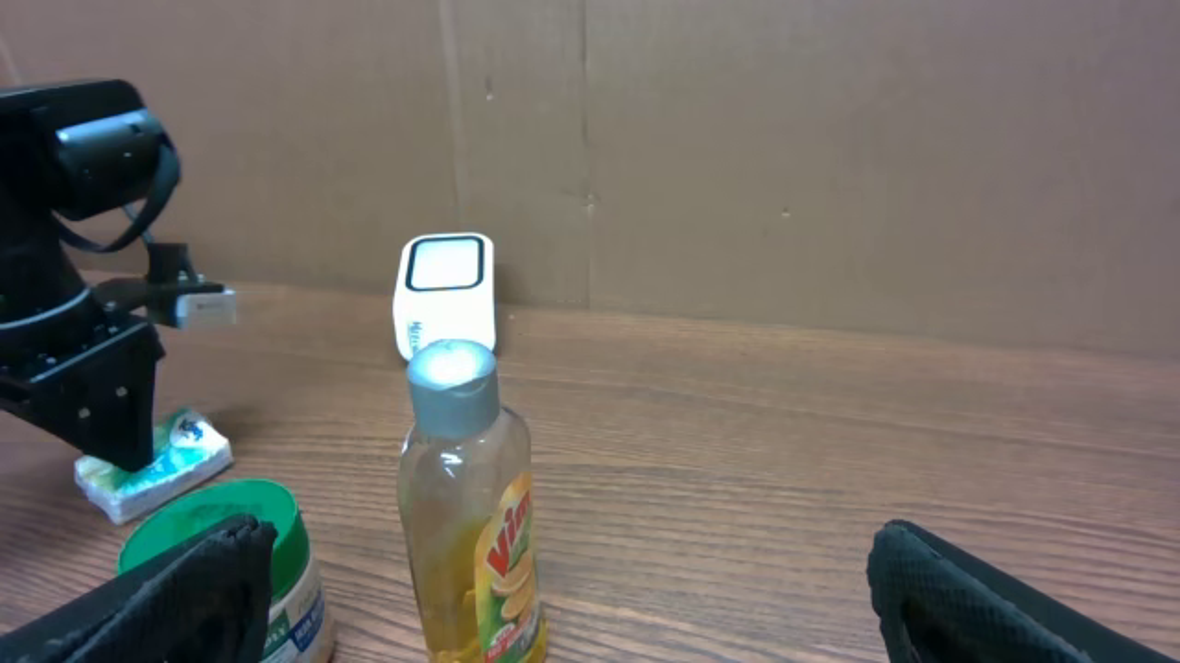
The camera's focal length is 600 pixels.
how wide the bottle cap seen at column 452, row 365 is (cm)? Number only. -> 2.9
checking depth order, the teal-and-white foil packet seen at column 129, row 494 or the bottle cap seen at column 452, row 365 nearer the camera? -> bottle cap
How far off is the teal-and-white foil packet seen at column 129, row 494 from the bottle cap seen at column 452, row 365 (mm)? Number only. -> 293
